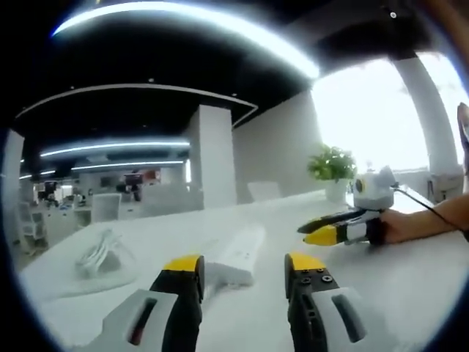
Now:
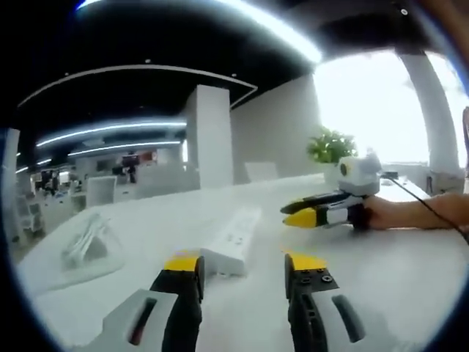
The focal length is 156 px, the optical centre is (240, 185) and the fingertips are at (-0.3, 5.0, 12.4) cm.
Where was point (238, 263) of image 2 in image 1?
[246, 274]
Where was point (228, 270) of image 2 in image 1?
[237, 281]
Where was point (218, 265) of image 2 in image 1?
[228, 277]
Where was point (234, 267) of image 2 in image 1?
[242, 277]
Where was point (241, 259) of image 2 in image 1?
[248, 270]
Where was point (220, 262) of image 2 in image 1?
[229, 273]
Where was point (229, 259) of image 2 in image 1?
[238, 271]
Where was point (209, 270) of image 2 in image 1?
[218, 282]
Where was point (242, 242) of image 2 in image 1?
[249, 256]
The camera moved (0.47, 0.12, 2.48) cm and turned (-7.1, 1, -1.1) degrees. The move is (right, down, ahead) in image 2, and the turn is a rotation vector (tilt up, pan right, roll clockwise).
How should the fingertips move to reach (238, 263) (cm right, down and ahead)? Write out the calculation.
In image 1: (246, 274)
Lens distortion: too large to triangulate
Depth by eye ≈ 16.1 cm
Right of the camera ≈ -0.2 cm
Down from the camera ≈ 8.9 cm
From the fingertips = (right, down, depth) - fingertips = (-0.2, 8.9, 16.1) - (-0.3, 5.0, 12.4) = (0.1, 3.9, 3.7) cm
Between the fingers? no
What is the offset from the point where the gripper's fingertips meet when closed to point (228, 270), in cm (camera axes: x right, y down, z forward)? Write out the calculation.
In image 1: (237, 281)
Lens distortion: too large to triangulate
Depth by eye ≈ 16.2 cm
Right of the camera ≈ -1.4 cm
Down from the camera ≈ 10.0 cm
From the fingertips = (right, down, depth) - fingertips = (-1.4, 10.0, 16.2) - (-0.3, 5.0, 12.4) = (-1.1, 5.0, 3.8) cm
Between the fingers? no
